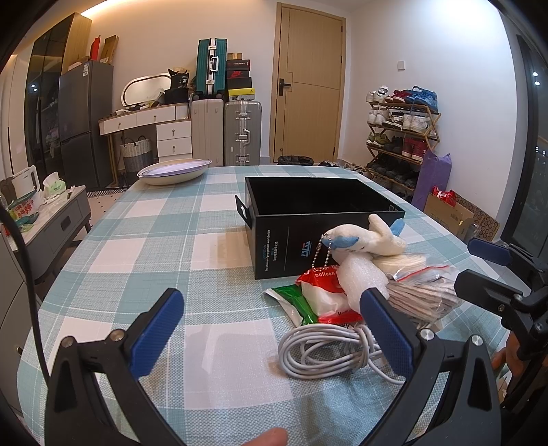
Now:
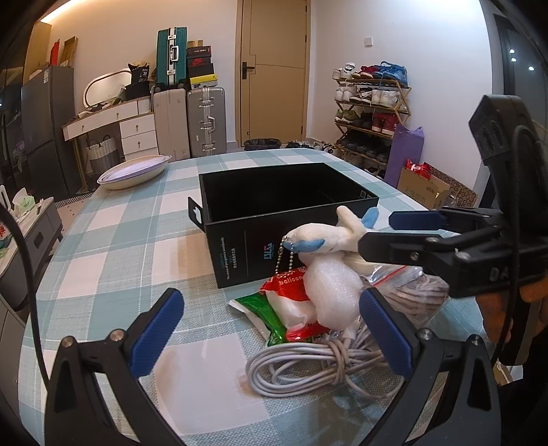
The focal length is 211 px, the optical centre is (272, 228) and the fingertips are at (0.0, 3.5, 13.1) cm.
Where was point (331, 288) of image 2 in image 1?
[362, 277]
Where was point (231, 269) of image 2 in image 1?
[270, 261]
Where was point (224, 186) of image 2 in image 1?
[268, 189]
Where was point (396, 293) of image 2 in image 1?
[416, 289]
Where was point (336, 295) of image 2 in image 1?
[366, 283]
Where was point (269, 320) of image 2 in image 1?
[303, 307]
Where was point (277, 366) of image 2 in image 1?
[308, 346]
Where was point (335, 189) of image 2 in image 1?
[366, 204]
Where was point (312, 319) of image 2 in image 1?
[342, 307]
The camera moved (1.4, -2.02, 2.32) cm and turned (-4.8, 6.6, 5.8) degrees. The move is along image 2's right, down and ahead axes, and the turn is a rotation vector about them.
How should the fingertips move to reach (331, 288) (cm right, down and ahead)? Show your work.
Same point in image 1: (362, 277)
Lens distortion: small
With the camera's turn undone = (362, 277) rotated by (4.8, -6.6, -5.8) degrees = (337, 249)
Shift in y = 249 - 288 = -39 px
Pixels from centre = 249 - 228 = 21 px
Depth = (focal length * move down - pixels from centre * move ahead) / shift = (211 * (-2.02) - 21 * 2.32) / (-39) = (-426.22 - 48.72) / (-39) = -474.94 / (-39) = 12.2 cm
Right of the camera: about 3.6 cm
Down from the camera: about 3.7 cm
From the fingertips = (right, down, depth) - fingertips = (3.6, 3.7, 12.2) - (0.0, 3.5, 13.1) = (3.6, 0.2, -0.9) cm
If I closed now, would that point be between the fingertips? maybe
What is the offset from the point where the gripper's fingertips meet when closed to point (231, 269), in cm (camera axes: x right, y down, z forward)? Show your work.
Same point in image 1: (270, 261)
Lens distortion: small
With the camera's turn undone = (270, 261) rotated by (4.8, -6.6, -5.8) degrees = (248, 245)
Shift in y = 245 - 269 = -24 px
Pixels from centre = 245 - 228 = 17 px
Depth = (focal length * move down - pixels from centre * move ahead) / shift = (211 * (-2.02) - 17 * 2.32) / (-24) = (-426.22 - 39.44) / (-24) = -465.66 / (-24) = 19.4 cm
Right of the camera: about -4.0 cm
Down from the camera: about 3.9 cm
From the fingertips = (right, down, depth) - fingertips = (-4.0, 3.9, 19.4) - (0.0, 3.5, 13.1) = (-4.0, 0.4, 6.3) cm
If I closed now, would that point be between the fingertips? no
